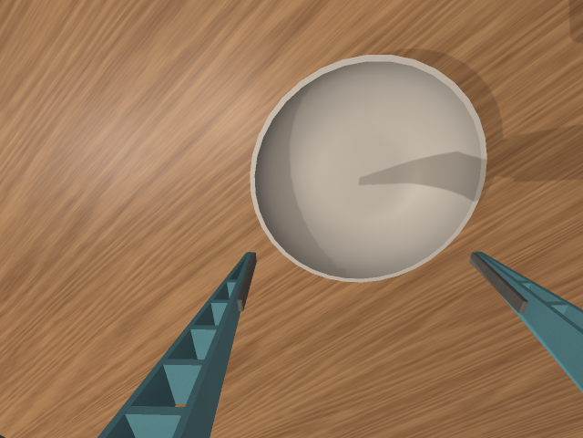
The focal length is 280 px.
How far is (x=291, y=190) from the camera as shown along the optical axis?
201mm

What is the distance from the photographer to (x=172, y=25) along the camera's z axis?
6.76 inches

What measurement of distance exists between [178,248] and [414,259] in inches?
7.34

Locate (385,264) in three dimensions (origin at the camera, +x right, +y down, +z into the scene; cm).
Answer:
(6.8, 3.2, 20.0)

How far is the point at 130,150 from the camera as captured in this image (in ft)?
0.670

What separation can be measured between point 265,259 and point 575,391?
338 mm

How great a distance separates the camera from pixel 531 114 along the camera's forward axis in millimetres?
181

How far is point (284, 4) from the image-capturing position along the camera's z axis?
16.5cm

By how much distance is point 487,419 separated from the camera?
301 millimetres

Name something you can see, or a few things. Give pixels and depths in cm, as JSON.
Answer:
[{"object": "bowl", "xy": [368, 168], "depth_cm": 19.6}]

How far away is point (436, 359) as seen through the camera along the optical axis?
27.0cm

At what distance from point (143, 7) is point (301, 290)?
0.750 ft

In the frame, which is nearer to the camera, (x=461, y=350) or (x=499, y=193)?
(x=499, y=193)

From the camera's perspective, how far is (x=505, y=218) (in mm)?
210

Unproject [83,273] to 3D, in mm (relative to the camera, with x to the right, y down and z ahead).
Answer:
(-188, 49, 252)

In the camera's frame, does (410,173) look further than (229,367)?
No

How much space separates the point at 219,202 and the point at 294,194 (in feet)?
0.197

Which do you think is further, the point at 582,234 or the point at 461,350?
the point at 461,350
